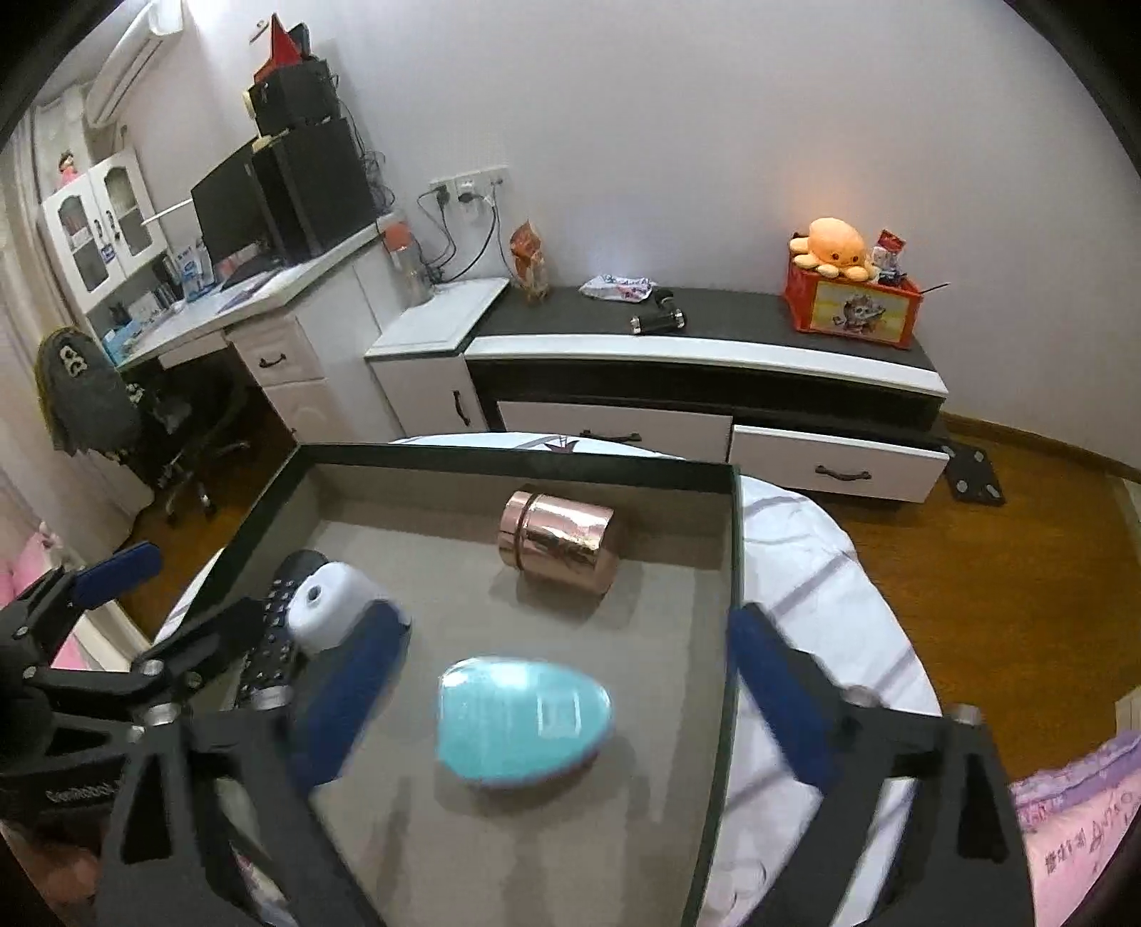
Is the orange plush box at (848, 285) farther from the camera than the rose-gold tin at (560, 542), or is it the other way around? The orange plush box
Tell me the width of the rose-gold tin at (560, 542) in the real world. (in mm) 41 millimetres
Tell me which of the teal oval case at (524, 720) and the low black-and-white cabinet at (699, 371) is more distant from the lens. The low black-and-white cabinet
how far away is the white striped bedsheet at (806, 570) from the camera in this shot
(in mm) 209 millimetres
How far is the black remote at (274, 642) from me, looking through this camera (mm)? 205 millimetres
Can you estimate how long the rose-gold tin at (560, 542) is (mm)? 59 millimetres
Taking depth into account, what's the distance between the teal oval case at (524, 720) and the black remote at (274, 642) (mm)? 163 millimetres
